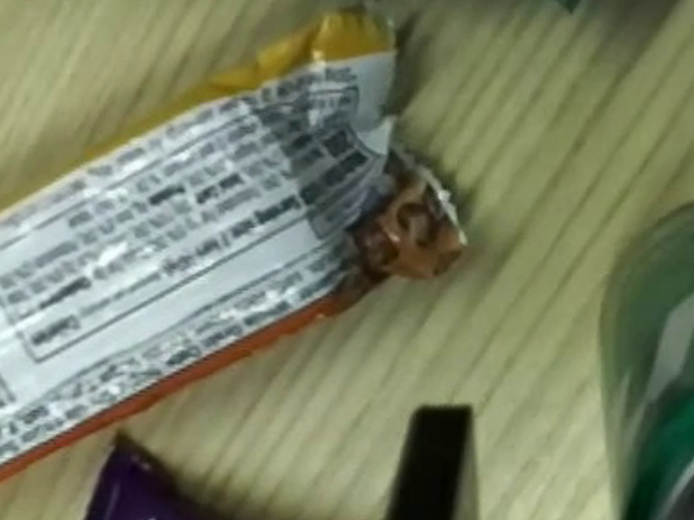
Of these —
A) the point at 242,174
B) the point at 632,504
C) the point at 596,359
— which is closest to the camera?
the point at 632,504

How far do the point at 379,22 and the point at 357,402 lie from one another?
0.07 metres

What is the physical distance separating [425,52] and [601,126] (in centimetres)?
3.3

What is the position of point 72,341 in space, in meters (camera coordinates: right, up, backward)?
(-0.043, -0.013, -0.221)

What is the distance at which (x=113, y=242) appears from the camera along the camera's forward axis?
217 millimetres

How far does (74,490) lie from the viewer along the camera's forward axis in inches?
10.07

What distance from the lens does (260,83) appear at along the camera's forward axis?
213 mm

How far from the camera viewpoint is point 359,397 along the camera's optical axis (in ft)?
0.80

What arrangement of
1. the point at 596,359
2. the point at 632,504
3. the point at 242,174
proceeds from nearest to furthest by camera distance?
the point at 632,504 → the point at 242,174 → the point at 596,359

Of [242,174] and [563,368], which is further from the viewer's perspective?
[563,368]

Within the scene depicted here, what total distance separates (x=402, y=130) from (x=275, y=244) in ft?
0.11

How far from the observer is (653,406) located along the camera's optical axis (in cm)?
14.8

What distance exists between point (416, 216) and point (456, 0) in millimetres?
37

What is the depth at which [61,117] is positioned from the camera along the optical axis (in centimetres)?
24.2

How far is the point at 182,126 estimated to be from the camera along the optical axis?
8.38 inches

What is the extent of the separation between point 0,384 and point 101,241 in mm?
29

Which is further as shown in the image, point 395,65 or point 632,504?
point 395,65

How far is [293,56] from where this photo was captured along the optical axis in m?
0.21

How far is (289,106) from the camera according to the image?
0.712ft

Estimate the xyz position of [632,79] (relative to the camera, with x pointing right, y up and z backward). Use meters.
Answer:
(0.049, 0.031, -0.224)

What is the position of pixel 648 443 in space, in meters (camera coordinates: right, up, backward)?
(0.033, -0.020, -0.143)
